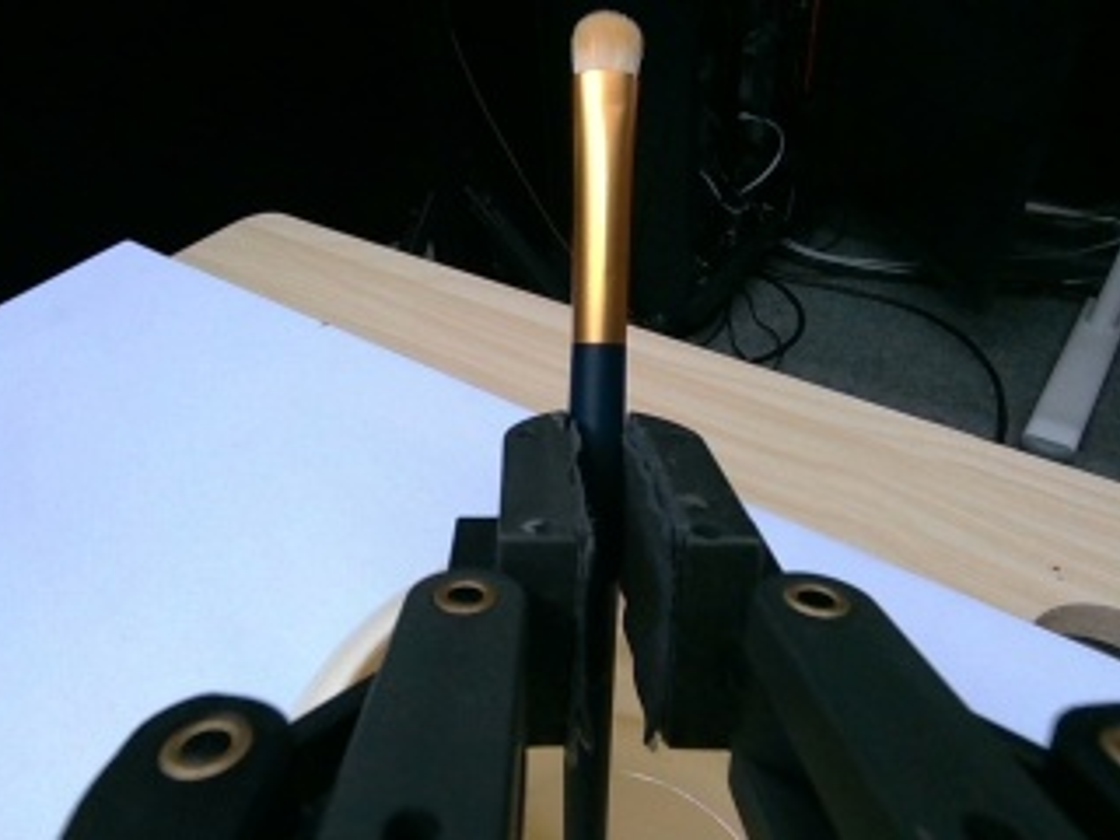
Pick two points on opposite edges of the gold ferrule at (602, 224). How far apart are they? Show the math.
Real size: about 2.9 cm
Opposite edges: (601, 341), (605, 72)
Size in the image = sqrt((605 - 601)^2 + (341 - 72)^2) = 269 px
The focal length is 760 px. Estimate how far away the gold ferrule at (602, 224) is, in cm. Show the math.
Depth = focal length * real size / size in the image = 760 * 2.9 / 269 = 8.2 cm
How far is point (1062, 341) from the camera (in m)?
1.339
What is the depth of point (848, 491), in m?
0.294
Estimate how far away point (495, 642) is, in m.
0.062
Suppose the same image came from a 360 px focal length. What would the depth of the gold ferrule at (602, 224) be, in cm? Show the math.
Depth = focal length * real size / size in the image = 360 * 2.9 / 269 = 3.9 cm
